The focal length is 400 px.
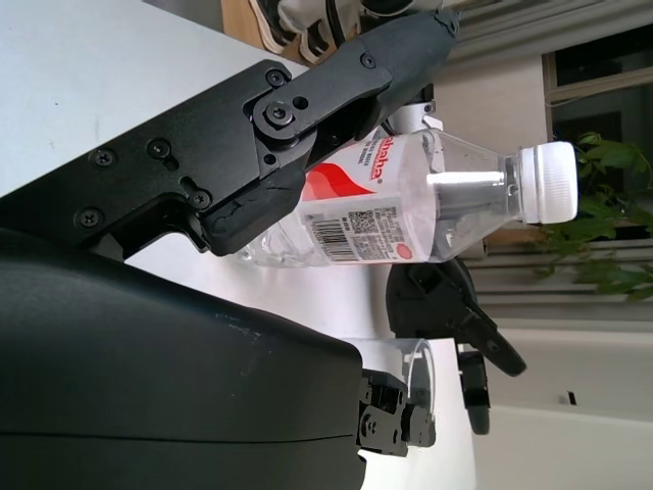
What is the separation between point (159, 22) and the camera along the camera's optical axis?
197mm

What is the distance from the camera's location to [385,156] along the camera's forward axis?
6.59 inches

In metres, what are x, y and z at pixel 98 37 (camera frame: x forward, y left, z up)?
(0.168, 0.100, 0.088)

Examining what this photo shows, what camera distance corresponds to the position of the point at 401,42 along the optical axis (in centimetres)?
9.1

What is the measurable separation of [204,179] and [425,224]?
0.11m

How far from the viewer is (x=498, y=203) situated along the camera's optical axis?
16.0 centimetres

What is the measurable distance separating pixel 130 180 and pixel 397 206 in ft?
0.37

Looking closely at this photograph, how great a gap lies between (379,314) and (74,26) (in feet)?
1.04

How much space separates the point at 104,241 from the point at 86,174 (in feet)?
0.04

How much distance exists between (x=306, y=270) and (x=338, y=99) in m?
0.22

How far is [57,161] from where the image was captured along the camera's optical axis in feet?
0.49

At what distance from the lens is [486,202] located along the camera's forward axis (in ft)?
0.53

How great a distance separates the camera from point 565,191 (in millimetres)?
149

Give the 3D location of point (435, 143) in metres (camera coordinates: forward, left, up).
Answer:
(0.166, -0.041, 0.042)

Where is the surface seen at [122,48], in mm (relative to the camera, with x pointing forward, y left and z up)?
(178, 95, 88)

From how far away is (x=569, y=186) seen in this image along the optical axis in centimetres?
14.9

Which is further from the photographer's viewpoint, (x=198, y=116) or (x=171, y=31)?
(x=171, y=31)

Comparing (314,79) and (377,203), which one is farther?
(377,203)

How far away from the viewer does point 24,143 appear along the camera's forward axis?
14.1cm

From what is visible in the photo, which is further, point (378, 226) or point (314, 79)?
point (378, 226)

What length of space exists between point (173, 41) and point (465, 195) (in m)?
0.17
